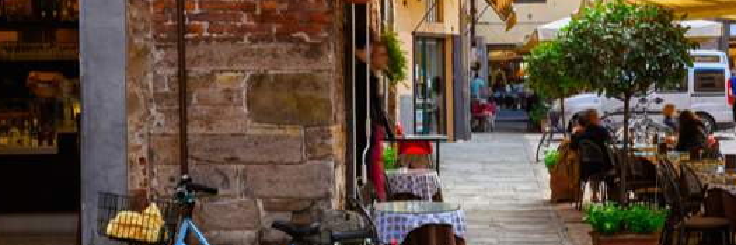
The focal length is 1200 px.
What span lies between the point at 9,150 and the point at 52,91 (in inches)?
21.8

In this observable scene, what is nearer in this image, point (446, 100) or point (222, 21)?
point (222, 21)

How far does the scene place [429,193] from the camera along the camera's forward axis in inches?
333

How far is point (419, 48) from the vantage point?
21267mm

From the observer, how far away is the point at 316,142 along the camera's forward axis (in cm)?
585

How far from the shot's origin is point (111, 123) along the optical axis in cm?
589

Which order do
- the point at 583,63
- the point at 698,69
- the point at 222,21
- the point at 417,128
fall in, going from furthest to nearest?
1. the point at 698,69
2. the point at 417,128
3. the point at 583,63
4. the point at 222,21

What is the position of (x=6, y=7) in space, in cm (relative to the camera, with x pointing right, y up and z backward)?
(-279, 89, -968)

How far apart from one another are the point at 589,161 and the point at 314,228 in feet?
20.2

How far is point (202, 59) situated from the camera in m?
5.86

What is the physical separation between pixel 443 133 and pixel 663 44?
14.1m

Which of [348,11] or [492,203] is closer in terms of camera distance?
[348,11]

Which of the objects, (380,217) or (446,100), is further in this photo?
(446,100)

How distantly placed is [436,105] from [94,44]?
16.4 meters

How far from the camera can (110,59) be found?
5.87 metres

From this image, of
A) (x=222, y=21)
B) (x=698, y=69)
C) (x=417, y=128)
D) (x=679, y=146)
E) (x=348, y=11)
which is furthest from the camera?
(x=698, y=69)

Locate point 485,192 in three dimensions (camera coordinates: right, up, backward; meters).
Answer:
(1.29, -0.77, -13.14)

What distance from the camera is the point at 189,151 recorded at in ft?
19.4

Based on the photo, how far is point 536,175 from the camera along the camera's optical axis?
15.2 metres

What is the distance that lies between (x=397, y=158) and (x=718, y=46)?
23.4 metres

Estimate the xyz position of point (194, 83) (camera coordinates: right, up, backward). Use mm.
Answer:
(-826, 187, -5874)

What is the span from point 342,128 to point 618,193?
5.13 m

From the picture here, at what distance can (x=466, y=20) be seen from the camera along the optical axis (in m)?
23.5
